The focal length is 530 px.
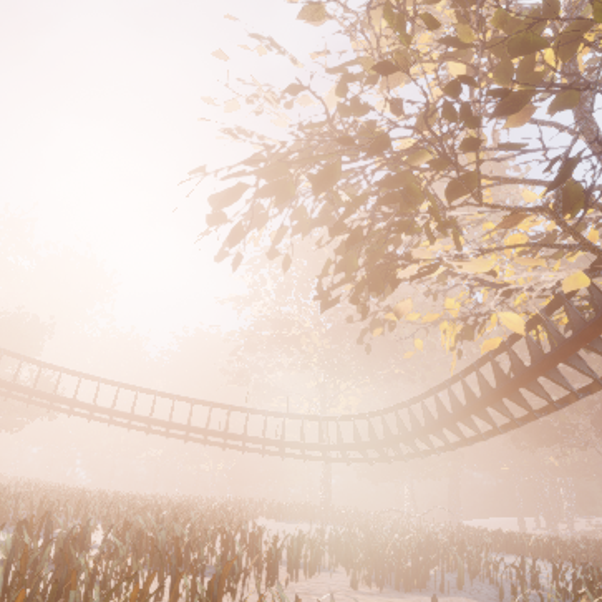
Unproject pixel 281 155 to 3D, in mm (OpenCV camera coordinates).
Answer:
(-446, -2694, 10333)

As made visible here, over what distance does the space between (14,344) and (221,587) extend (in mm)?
29205

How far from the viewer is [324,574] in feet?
47.9

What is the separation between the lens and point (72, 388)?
6166cm

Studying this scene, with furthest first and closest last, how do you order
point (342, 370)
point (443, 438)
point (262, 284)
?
point (262, 284) → point (342, 370) → point (443, 438)

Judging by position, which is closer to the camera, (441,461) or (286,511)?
(286,511)

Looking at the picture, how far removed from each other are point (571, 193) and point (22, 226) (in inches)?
2824

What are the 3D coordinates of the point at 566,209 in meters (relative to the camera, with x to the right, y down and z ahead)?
(4.33, -1.44, 9.56)

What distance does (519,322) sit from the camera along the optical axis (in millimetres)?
11565

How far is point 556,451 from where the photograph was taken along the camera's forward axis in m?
70.2

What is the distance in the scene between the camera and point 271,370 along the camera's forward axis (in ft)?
142

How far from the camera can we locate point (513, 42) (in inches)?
337

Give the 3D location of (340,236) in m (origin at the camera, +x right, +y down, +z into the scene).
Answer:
(0.68, -1.16, 10.35)

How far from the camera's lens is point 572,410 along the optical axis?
151 ft

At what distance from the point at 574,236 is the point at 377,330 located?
7.45 m

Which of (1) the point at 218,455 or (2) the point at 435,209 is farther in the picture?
(1) the point at 218,455

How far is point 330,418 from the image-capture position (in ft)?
79.5

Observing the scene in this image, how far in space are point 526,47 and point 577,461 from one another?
80190 mm

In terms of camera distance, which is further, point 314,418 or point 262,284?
point 262,284

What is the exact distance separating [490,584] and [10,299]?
57456 mm

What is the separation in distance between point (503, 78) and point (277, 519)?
32.0 metres

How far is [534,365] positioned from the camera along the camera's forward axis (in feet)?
45.1

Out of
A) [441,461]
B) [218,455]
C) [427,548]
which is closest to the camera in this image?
[427,548]
